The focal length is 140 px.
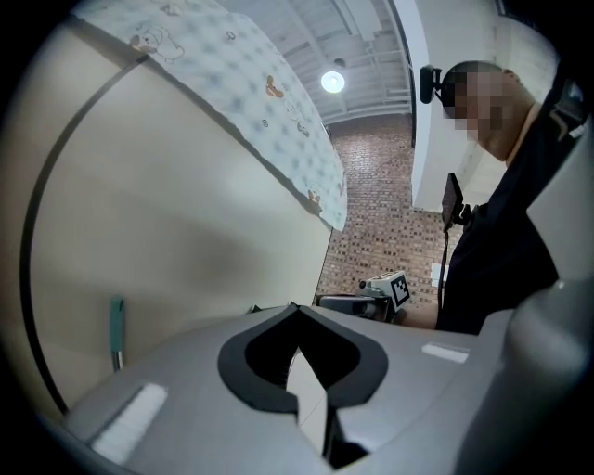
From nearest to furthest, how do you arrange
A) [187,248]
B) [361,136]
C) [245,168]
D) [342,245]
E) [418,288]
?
[187,248]
[245,168]
[418,288]
[342,245]
[361,136]

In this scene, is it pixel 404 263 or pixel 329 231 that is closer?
pixel 329 231

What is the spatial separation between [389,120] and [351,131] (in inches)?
40.08

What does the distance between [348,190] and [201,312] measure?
267.6cm

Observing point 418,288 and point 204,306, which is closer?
point 204,306

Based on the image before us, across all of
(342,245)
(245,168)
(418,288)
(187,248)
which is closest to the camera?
(187,248)

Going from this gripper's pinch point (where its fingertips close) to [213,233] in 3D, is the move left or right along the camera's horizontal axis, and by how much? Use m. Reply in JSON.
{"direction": "left", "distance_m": 0.171}

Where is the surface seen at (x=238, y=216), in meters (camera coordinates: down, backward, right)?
(-0.046, -0.292, -0.128)

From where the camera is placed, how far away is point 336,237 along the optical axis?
2269 mm

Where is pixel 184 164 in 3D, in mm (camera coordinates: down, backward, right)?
(-126, -188, -194)

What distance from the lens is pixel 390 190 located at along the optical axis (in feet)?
6.73

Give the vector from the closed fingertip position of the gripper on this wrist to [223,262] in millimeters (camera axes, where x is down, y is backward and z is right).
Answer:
(-2, -166, -164)

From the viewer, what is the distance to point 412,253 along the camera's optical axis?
163.7 cm

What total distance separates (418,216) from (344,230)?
1.18m

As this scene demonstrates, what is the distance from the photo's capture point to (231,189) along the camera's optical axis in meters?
0.27

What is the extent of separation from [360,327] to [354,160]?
321.2 cm

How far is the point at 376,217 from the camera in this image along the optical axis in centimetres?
204.1

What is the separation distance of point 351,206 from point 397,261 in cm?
115.6

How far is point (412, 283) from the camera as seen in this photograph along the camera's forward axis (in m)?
1.52

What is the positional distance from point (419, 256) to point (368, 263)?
730 millimetres

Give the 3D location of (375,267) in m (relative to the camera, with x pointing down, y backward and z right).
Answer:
(0.429, -1.830, 1.122)

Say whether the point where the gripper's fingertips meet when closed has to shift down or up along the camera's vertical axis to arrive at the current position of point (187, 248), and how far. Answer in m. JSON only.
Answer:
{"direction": "up", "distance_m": 0.035}

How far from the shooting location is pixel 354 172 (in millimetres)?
2494

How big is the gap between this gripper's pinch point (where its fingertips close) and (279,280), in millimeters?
340

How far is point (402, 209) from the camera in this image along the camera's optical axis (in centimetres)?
187.5

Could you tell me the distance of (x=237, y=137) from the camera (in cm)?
25.5

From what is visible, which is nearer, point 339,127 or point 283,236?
point 283,236
